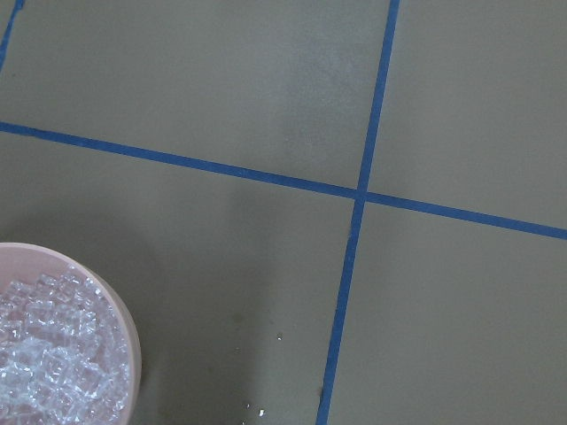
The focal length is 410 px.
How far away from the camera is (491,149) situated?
1.383ft

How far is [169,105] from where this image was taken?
16.86 inches

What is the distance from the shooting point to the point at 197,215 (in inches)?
16.13

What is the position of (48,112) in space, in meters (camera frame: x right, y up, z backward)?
(-0.247, 0.104, -0.427)

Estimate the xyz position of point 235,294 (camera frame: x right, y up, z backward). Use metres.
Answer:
(-0.048, -0.081, -0.398)

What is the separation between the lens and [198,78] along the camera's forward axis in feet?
1.421

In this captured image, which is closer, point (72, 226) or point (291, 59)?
point (72, 226)

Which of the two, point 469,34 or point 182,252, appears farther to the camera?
point 469,34

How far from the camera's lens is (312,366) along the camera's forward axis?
1.271ft

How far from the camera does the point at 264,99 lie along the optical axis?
1.409 feet

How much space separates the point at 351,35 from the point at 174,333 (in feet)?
1.172

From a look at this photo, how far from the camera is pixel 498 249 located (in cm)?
40.6

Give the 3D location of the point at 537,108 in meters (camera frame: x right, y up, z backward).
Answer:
(0.265, 0.108, -0.429)

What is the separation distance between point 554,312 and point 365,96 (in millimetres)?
284

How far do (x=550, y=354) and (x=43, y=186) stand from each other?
0.524 m

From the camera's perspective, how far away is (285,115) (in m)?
0.427

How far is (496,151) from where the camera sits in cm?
42.1

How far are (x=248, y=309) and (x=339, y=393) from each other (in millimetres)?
116

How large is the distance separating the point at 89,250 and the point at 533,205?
1.461ft

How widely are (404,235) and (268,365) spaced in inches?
7.18

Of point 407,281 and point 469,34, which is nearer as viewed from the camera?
point 407,281
